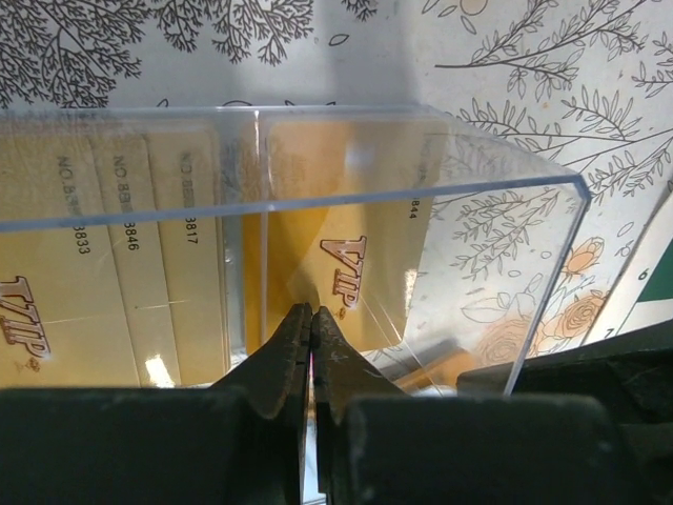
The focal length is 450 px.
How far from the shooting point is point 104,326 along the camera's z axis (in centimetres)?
12.6

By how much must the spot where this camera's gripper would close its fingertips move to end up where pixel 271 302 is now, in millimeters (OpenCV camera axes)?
(-12, -4, -4)

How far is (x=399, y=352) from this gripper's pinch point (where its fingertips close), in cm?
6.5

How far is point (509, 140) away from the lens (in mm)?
158

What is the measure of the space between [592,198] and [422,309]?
0.270 feet

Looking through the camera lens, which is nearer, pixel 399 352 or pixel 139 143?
pixel 139 143

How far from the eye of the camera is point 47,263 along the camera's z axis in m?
0.111

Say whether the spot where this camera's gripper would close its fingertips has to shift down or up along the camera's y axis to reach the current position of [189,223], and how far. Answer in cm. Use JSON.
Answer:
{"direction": "up", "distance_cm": 2.8}

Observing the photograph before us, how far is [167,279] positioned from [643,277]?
220 millimetres

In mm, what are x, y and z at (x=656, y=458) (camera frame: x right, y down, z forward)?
(50, 32, 72)

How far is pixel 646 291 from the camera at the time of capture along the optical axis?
0.761 ft

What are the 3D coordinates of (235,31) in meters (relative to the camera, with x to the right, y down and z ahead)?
(-0.026, -0.056, 0.113)

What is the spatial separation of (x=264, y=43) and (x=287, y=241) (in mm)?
55

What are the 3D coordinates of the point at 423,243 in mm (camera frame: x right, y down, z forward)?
(32, -3, 169)

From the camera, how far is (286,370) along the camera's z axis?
8.8 centimetres

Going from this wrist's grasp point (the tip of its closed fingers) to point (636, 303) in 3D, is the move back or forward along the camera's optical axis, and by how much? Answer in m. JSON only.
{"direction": "forward", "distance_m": 0.086}

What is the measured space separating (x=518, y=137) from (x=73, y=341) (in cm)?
15.7

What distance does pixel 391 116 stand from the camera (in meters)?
0.137

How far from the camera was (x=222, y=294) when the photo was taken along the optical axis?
13.7 cm

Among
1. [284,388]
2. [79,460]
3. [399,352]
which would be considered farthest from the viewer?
[399,352]

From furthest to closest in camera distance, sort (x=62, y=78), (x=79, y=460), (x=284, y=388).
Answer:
(x=62, y=78) → (x=284, y=388) → (x=79, y=460)

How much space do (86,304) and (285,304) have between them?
5.9 centimetres

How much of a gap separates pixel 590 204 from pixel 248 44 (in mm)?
147

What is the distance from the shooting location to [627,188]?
19.0 centimetres

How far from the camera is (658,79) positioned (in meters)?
0.166

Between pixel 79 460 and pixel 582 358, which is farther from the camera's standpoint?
pixel 582 358

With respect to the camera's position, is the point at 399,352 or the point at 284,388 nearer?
the point at 284,388
